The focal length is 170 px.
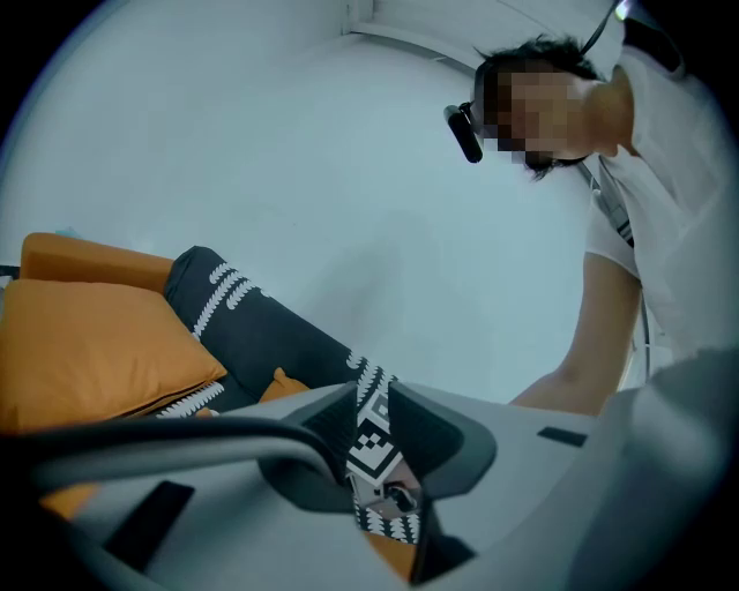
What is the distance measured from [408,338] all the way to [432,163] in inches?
28.89

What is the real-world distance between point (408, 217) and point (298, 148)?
1.869 feet

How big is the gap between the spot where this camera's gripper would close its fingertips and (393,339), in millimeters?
511

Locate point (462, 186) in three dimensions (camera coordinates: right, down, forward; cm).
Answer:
(39.8, -46.8, 61.7)

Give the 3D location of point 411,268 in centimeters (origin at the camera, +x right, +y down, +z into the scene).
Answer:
(15.3, -9.9, 60.7)

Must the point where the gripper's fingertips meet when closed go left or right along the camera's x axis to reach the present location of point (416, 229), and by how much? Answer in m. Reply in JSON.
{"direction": "right", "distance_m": 0.168}

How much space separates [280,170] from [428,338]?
90.2 centimetres

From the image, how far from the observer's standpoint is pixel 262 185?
58.3cm

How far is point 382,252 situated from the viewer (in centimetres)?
60.5

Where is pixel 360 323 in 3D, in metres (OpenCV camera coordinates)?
(-0.028, 0.097, 0.600)

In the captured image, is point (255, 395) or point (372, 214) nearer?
point (255, 395)

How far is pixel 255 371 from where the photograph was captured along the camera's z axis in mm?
476

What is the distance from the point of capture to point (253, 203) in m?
0.582

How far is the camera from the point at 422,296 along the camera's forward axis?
1.994 ft

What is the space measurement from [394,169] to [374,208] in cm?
20.4

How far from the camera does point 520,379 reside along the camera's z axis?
611mm

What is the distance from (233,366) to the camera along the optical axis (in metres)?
0.468

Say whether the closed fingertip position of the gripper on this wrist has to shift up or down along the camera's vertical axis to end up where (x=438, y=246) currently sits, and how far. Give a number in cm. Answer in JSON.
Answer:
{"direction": "up", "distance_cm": 23.9}

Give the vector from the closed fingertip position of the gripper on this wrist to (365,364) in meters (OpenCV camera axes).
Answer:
(-0.019, 0.176, 0.452)

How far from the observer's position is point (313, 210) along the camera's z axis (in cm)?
59.7

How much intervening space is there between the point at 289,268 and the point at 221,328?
318 mm

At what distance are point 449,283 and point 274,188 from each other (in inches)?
30.85

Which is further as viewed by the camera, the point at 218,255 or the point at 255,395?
the point at 218,255

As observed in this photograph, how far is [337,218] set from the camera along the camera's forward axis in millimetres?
600
